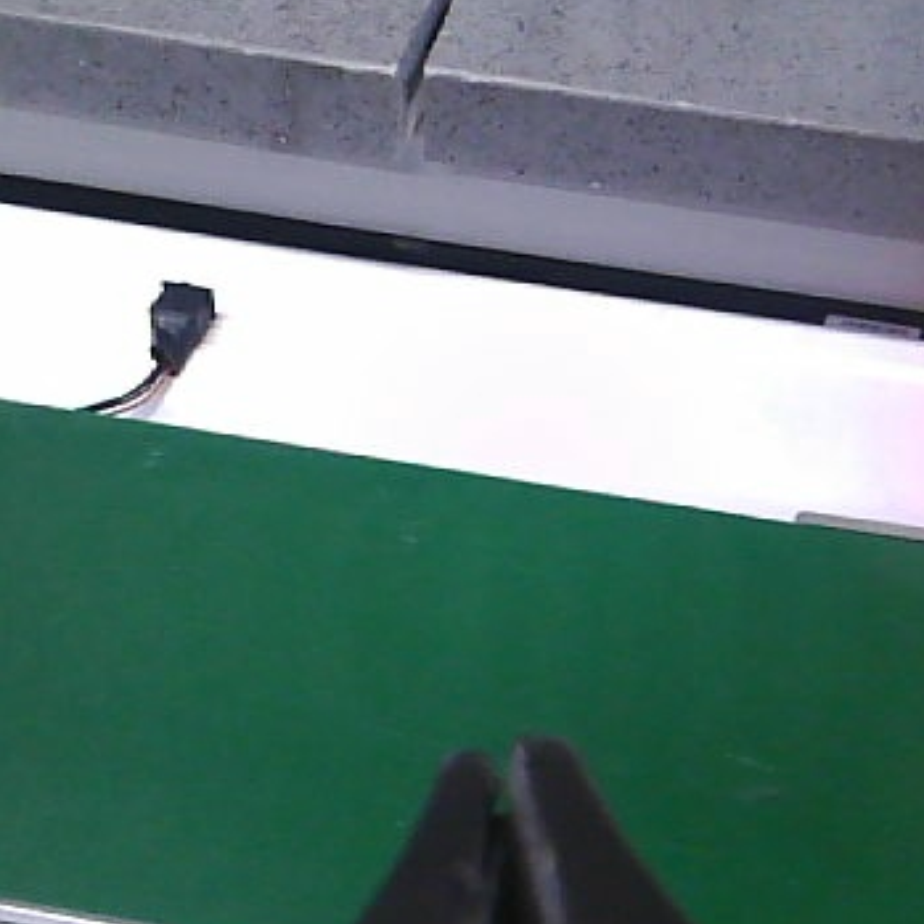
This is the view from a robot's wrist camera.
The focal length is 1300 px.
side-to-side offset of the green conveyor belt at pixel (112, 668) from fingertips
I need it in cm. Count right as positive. -10.1
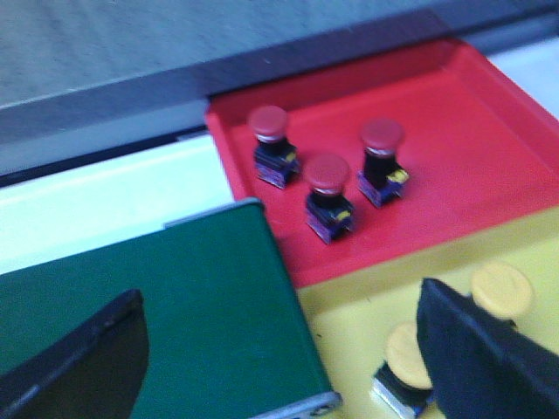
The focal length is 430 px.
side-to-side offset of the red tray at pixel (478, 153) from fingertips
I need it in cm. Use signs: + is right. 20.3
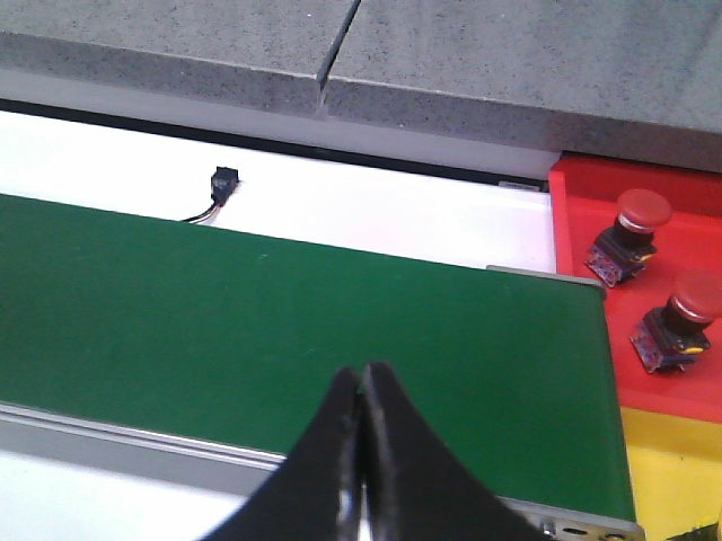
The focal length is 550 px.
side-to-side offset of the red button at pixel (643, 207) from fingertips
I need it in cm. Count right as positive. 20.2
